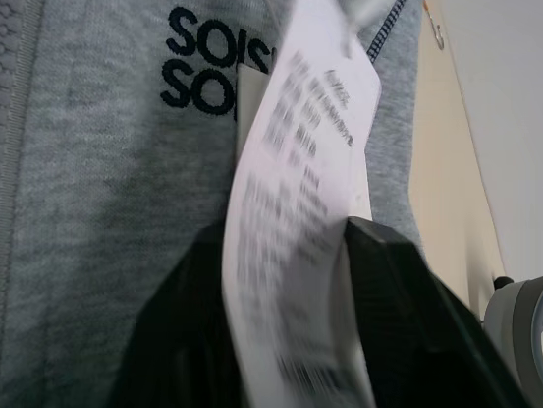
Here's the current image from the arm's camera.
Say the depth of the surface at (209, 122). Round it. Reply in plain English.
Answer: Around 10 cm.
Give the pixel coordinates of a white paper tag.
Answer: (304, 233)
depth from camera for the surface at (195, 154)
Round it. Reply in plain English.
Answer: It's about 9 cm away.
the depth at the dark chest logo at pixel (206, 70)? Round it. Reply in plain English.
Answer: Roughly 10 cm from the viewpoint.
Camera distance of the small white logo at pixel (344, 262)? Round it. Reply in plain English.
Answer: I don't see a small white logo.
